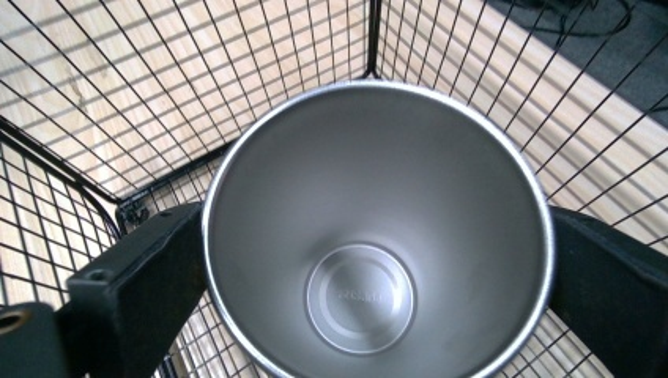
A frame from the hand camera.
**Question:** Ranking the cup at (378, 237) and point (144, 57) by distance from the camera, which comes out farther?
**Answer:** Point (144, 57)

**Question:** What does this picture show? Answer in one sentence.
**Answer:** A shiny metal cup, seen from above looking into its empty inside, is between two black gripper fingers over a black wire basket, with a light wood-look surface beyond the wires.

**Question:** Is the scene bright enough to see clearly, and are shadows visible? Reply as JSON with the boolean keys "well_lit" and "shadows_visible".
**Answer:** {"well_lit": true, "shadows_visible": true}

